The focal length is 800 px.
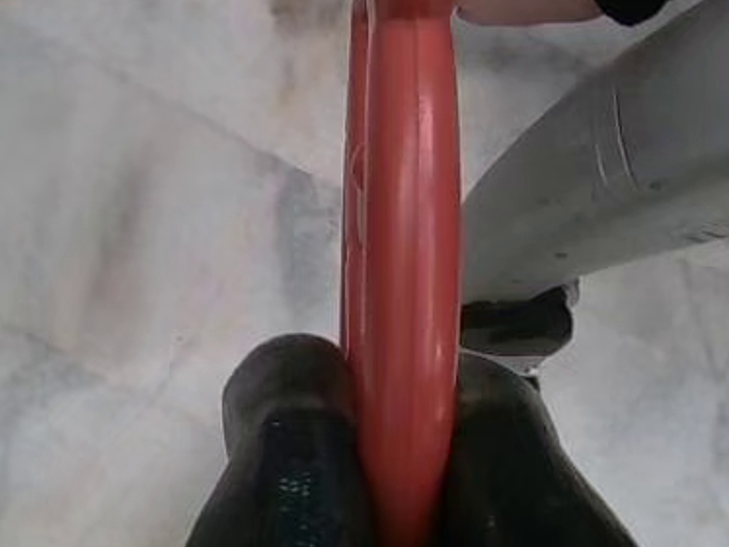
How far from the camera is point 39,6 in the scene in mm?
954

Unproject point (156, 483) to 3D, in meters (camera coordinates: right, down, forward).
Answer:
(-0.216, 0.220, 0.806)

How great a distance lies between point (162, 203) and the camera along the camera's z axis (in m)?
0.900

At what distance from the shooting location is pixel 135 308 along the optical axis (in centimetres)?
85.9

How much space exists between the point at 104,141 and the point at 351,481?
915 millimetres

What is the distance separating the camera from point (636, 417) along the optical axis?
901 millimetres

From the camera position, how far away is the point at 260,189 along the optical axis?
91.9 cm

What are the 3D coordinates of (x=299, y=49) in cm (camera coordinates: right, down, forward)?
(-8.1, -27.4, 97.9)

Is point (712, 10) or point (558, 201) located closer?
point (712, 10)

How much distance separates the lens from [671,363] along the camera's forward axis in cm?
92.5

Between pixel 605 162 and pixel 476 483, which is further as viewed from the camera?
pixel 605 162

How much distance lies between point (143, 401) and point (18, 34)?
1.572ft

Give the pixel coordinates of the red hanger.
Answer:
(402, 220)

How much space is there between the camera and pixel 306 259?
901 mm

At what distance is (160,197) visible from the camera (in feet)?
2.955

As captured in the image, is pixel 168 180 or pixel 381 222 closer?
pixel 381 222

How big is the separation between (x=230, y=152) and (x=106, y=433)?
350 millimetres

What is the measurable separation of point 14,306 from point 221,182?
0.270 metres
